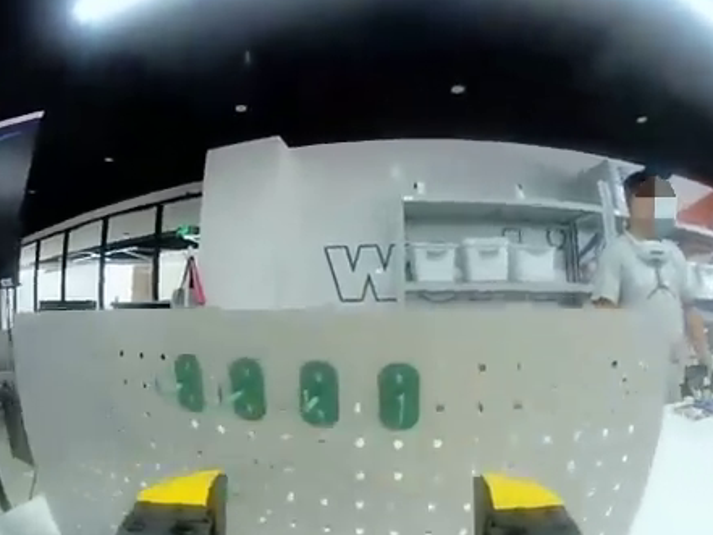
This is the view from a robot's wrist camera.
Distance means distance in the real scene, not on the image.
* **range pixel x=285, y=356 to pixel x=566, y=385:** 19.2 cm
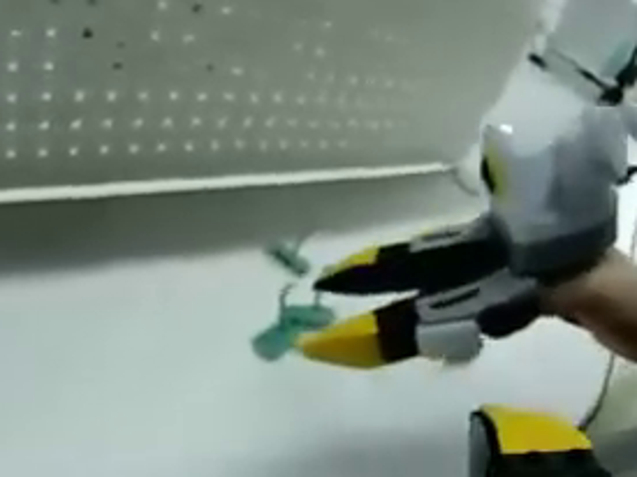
* **range pixel x=274, y=304 to pixel x=228, y=167:** 14.8 cm
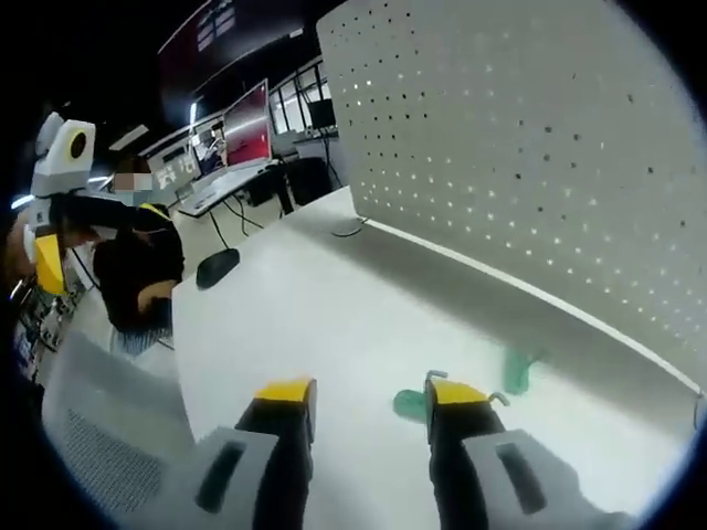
* **range pixel x=310, y=78 to pixel x=261, y=313:** 598.4 cm
